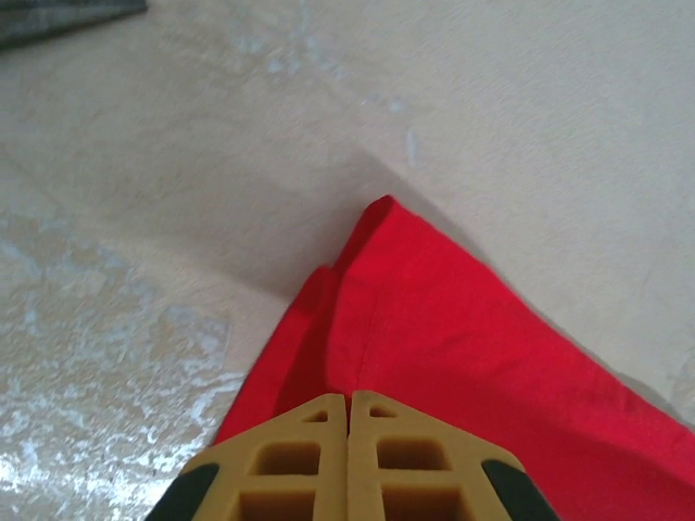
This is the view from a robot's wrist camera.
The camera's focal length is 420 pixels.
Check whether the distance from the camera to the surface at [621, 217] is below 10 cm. nope
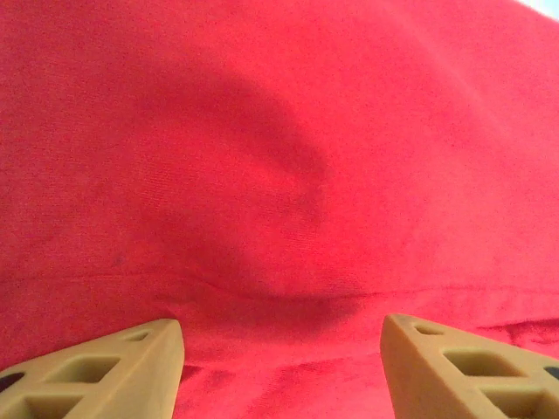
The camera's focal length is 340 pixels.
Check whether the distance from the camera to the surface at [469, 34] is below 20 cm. yep
